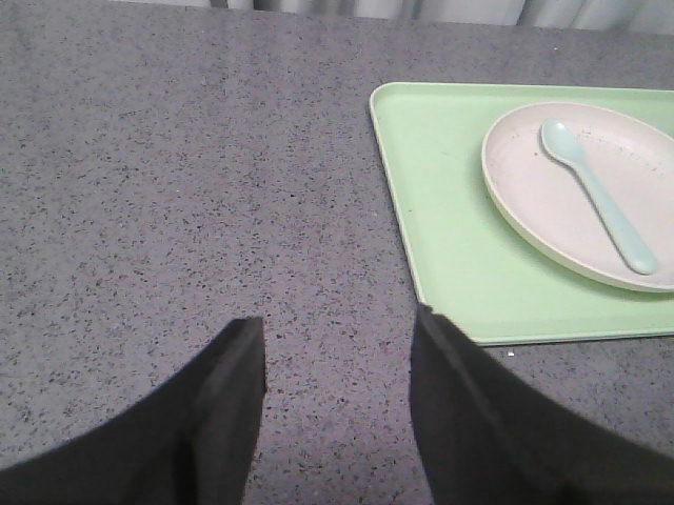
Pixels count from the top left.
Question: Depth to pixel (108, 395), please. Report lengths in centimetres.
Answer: ~28 centimetres

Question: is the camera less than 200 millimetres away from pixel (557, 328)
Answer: No

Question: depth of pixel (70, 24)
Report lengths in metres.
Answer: ~0.50 metres

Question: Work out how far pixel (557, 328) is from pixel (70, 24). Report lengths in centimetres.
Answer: ~50 centimetres

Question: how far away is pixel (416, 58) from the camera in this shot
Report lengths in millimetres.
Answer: ~535 millimetres

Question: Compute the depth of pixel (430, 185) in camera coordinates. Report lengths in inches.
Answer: ~16 inches

